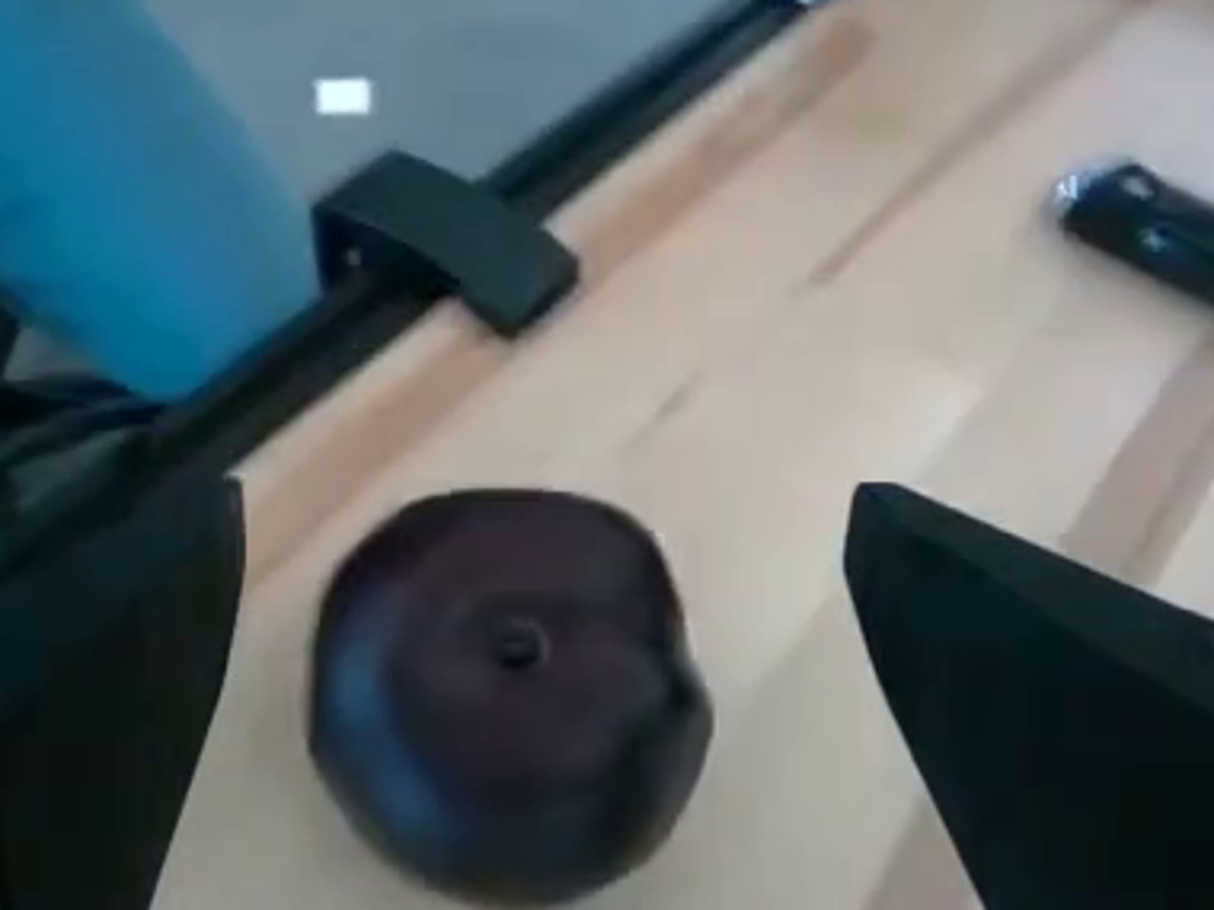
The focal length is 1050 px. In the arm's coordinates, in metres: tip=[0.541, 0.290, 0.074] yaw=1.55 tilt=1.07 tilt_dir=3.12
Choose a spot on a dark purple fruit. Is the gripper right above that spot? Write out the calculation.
Dark purple fruit: pixel (509, 713)
Spot straight below the gripper: (537, 636)
Offset right in the picture ~ -0.004 m
Offset up in the picture ~ -0.009 m
Picture right, in the arm's axes = (cos(yaw), sin(yaw)) = (cos(1.55), sin(1.55)) = (0.021, 1.000)
Picture up, in the arm's axes = (-sin(yaw), cos(yaw)) = (-1.000, 0.021)
Move = offset right * picture right + offset up * picture up = -0.004 * (0.021, 1.000) + (-0.009) * (-1.000, 0.021) = (0.009, -0.004) m
Target = tip + move = (0.541, 0.290) + (0.009, -0.004) = (0.550, 0.286) m
Length of the move = sqrt(0.009**2 + (-0.004)**2) = 0.010 m
Lined up (within 0.02 m)? 0.010 < 0.02, so yes
